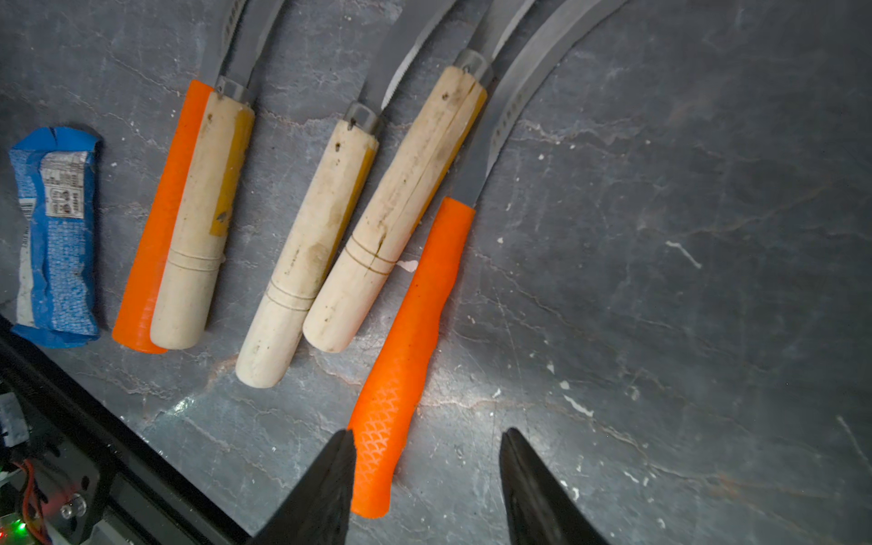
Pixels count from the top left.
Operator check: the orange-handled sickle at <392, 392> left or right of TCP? left
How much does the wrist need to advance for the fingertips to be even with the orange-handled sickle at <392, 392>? roughly 3.8 cm
